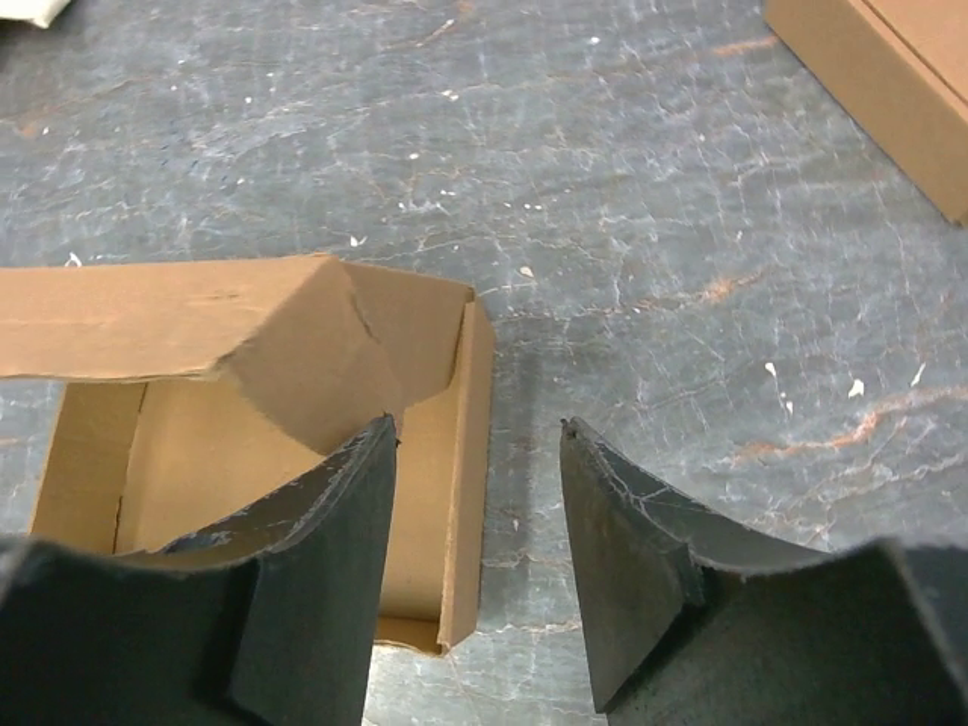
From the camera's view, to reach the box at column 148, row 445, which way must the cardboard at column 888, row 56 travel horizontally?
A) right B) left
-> B
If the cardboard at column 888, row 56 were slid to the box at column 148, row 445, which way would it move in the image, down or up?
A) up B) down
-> B
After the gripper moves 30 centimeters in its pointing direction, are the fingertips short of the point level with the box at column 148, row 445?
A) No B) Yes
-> A
